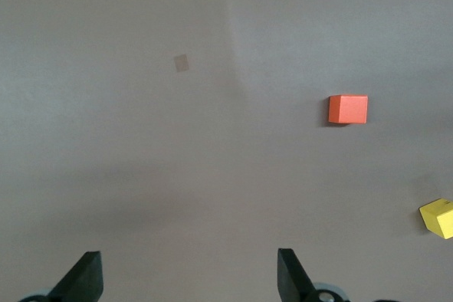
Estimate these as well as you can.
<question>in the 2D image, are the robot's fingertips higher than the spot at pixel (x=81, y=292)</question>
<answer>yes</answer>
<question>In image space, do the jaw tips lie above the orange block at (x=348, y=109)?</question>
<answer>no</answer>
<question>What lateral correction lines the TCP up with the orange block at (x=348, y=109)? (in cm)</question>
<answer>25.0 right</answer>
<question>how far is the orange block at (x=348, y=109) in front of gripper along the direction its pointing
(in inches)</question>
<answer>14.1</answer>
